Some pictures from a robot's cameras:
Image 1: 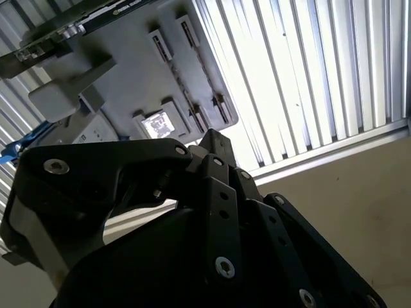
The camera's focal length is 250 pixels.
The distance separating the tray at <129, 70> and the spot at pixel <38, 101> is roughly 0.14 m.
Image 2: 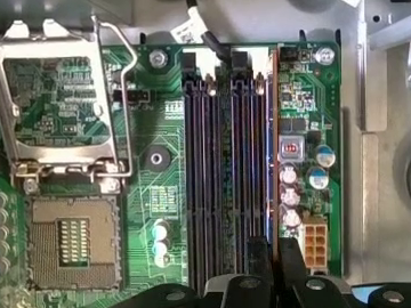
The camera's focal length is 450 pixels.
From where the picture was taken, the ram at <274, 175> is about 0.19 m away.
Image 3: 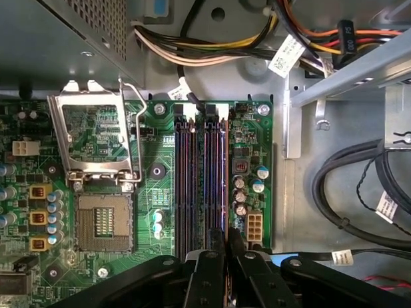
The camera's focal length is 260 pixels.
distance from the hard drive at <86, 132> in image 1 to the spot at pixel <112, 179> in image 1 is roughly 0.25 m
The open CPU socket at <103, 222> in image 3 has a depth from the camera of 0.19 m.
